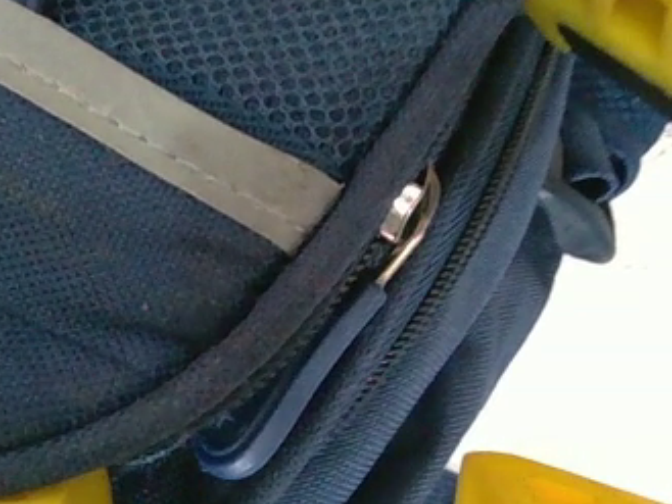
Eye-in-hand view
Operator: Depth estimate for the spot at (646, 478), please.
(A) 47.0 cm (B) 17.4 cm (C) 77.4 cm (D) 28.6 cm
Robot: D
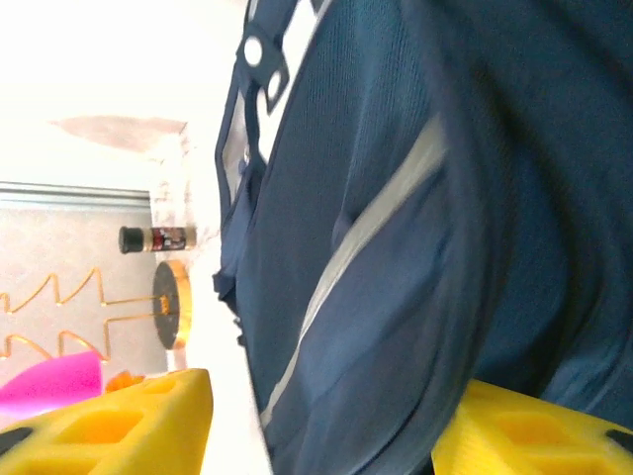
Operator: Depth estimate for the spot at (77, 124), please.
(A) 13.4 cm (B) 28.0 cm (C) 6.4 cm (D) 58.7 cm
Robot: D
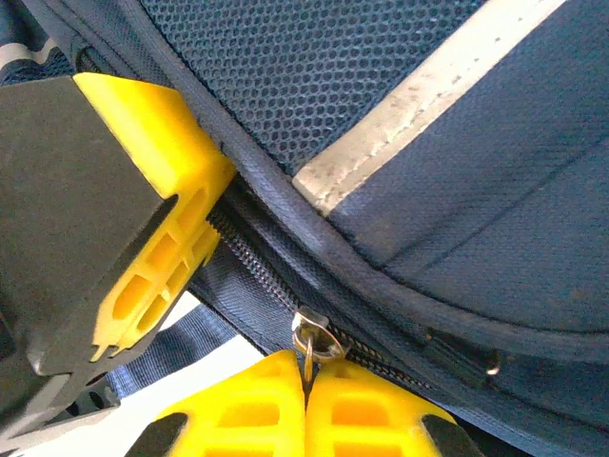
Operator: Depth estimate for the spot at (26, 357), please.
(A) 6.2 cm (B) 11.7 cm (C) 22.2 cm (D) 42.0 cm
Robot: A
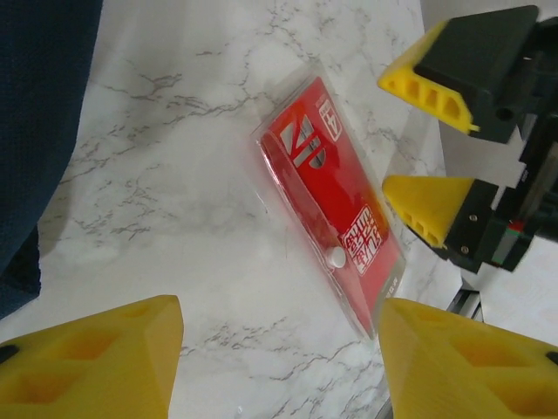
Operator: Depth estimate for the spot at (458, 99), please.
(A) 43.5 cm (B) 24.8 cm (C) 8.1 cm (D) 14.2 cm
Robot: D
